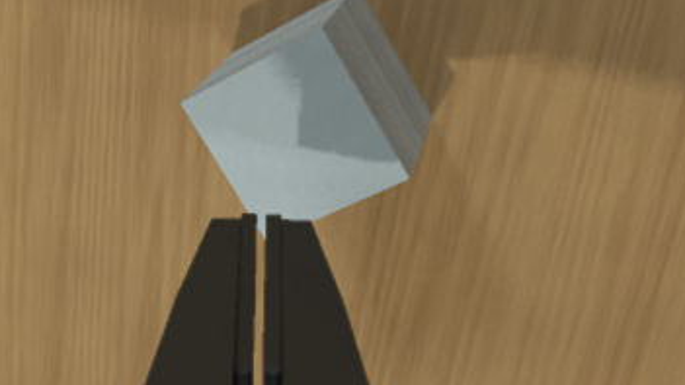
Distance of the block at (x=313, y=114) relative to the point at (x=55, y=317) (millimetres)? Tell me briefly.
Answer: ~89 mm
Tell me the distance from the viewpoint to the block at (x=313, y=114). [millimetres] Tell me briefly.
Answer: 150 mm.
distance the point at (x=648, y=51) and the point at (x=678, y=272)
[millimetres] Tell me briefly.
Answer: About 38 mm, straight-line.
